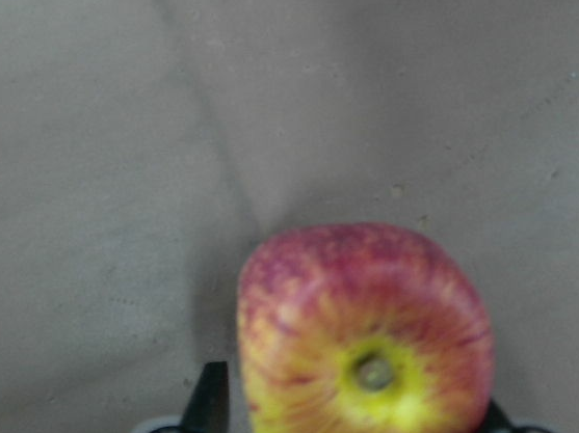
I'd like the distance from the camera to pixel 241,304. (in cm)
11.5
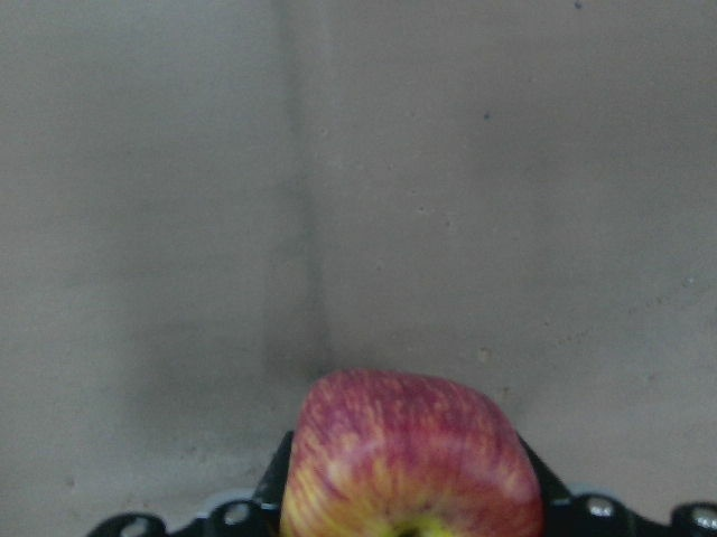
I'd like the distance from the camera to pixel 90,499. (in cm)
16.2
